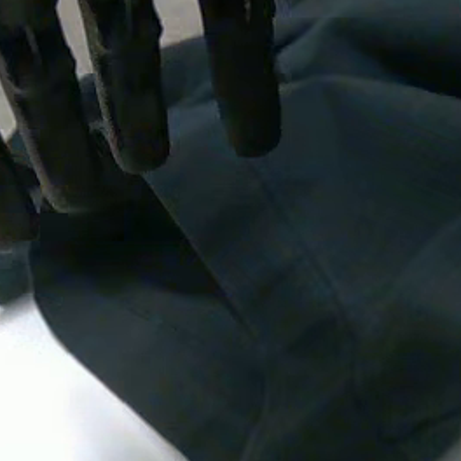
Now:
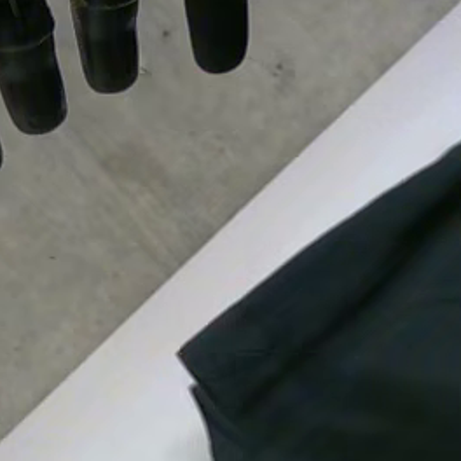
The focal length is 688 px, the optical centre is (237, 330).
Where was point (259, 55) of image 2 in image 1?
out of view
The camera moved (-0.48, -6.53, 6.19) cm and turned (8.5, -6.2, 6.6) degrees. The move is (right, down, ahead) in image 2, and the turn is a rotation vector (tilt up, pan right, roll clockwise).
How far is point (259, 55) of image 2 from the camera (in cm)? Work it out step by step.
In image 1: out of view, so can't triangulate
Depth ≈ 66.5 cm
